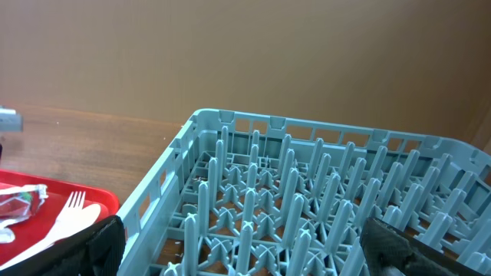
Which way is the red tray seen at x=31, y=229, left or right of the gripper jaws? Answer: left
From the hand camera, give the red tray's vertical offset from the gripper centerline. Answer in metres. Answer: Approximately 0.157 m down.
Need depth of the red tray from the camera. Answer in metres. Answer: Approximately 0.302 m.
